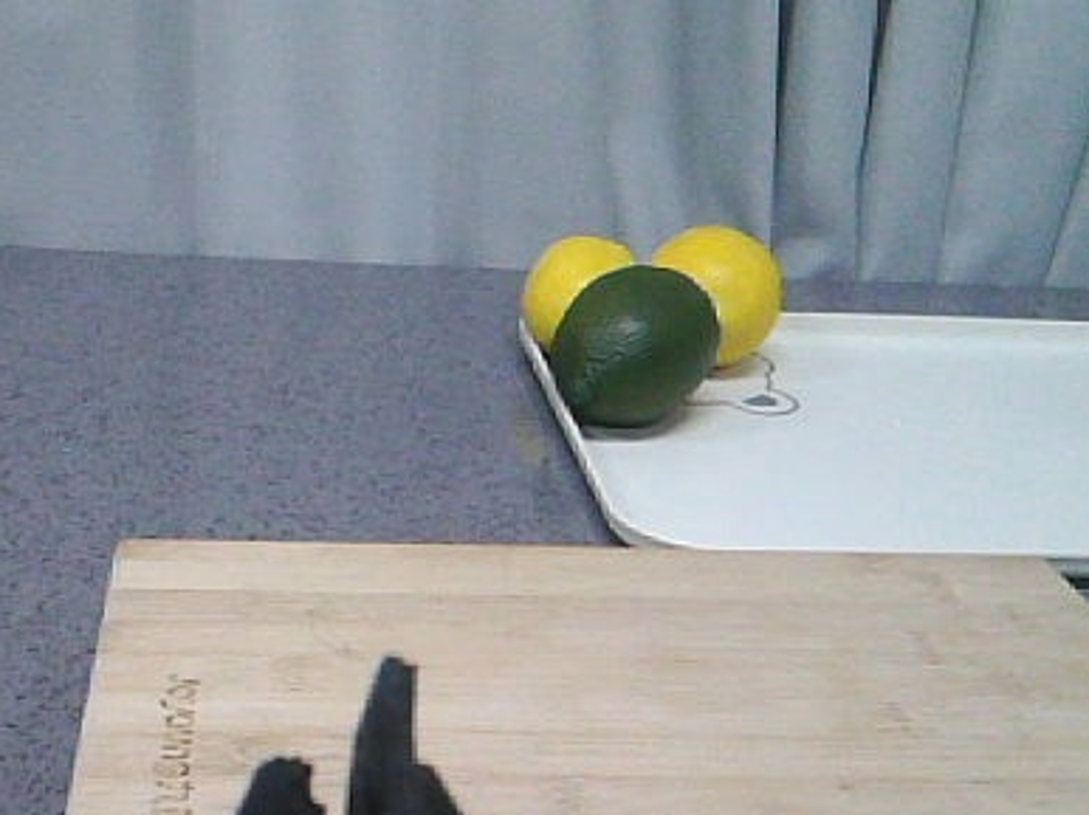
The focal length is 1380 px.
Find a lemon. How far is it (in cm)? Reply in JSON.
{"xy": [726, 258], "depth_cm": 65.8}
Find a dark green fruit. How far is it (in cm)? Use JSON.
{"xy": [636, 339], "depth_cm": 58.6}
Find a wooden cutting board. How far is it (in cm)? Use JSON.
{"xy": [712, 751], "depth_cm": 38.6}
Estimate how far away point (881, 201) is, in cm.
82.6
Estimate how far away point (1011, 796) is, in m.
0.375
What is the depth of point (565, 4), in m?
0.768
